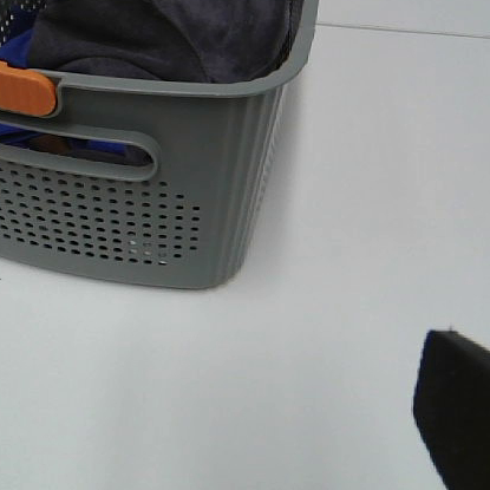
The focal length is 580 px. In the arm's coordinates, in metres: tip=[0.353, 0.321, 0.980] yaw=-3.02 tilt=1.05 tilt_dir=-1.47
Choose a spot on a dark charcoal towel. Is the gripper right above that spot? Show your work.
Dark charcoal towel: pixel (168, 17)
Where the gripper would land: below the picture
Offset right in the picture ≈ -0.006 m
Offset up in the picture ≈ 0.363 m
Picture right, in the arm's axes = (cos(yaw), sin(yaw)) = (cos(-3.02), sin(-3.02)) = (-0.993, -0.121)
Picture up, in the arm's axes = (-sin(yaw), cos(yaw)) = (0.121, -0.993)
Move = offset right × picture right + offset up × picture up = -0.006 × (-0.993, -0.121) + 0.363 × (0.121, -0.993) = (0.050, -0.360) m
Target = tip + move = (0.353, 0.321) + (0.050, -0.360) = (0.403, -0.039) m
Distance to move = √(0.050² + (-0.360)²) = 0.363 m
Lined up (within 0.02 m)? 0.363 ≥ 0.02, so no
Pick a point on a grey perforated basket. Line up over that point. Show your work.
Grey perforated basket: pixel (109, 216)
Where the gripper would land: below the picture
Offset right in the picture ≈ -0.040 m
Offset up in the picture ≈ 0.185 m
Picture right, in the arm's axes = (cos(yaw), sin(yaw)) = (cos(-3.02), sin(-3.02)) = (-0.993, -0.121)
Picture up, in the arm's axes = (-sin(yaw), cos(yaw)) = (0.121, -0.993)
Move = offset right × picture right + offset up × picture up = -0.040 × (-0.993, -0.121) + 0.185 × (0.121, -0.993) = (0.062, -0.179) m
Target = tip + move = (0.353, 0.321) + (0.062, -0.179) = (0.415, 0.142) m
Distance to move = √(0.062² + (-0.179)²) = 0.189 m
Lined up before the move (within 0.02 m)? 0.189 ≥ 0.02, so no
